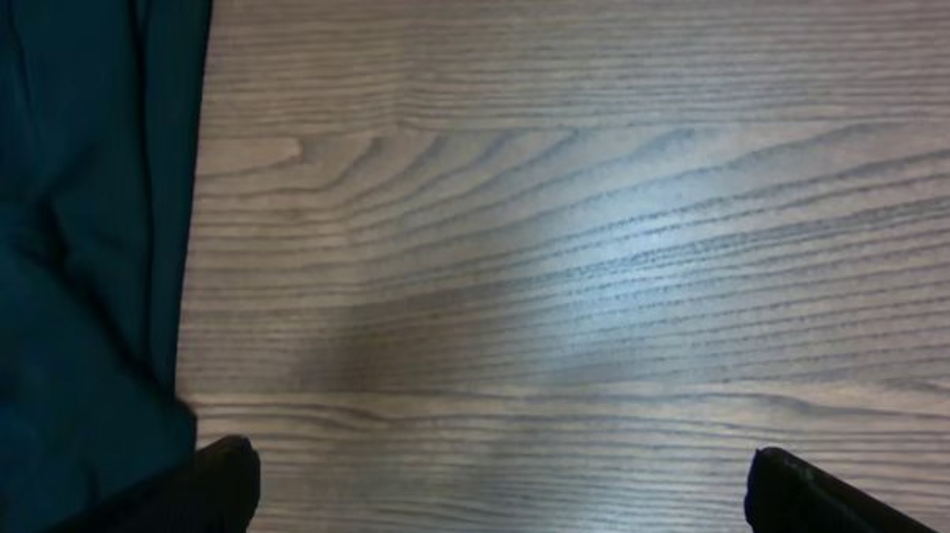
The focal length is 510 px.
Please give the horizontal and the vertical move that line up the jaws with the black garment @ (x=100, y=55).
Correction is 7.4 in left and 2.5 in up.
Would the gripper still be short of the black garment @ (x=100, y=55) after advancing 9.7 in in the direction it points? (yes/no)
no
